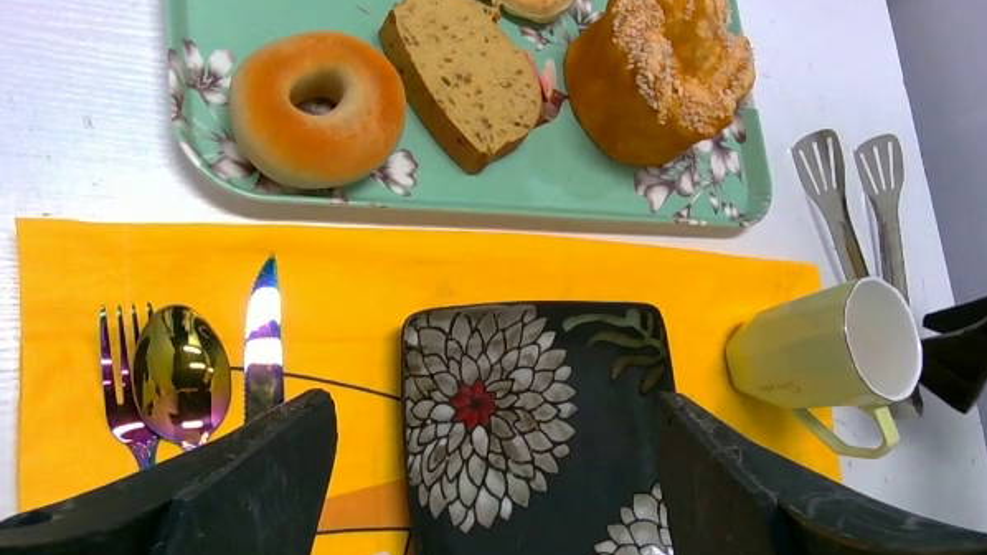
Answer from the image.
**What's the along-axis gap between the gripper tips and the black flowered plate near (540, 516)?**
80mm.

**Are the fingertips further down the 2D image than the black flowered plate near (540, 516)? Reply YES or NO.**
NO.

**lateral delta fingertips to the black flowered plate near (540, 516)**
Right by 20mm.

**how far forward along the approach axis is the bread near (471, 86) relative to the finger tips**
289mm.

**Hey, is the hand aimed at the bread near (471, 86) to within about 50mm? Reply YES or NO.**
NO.

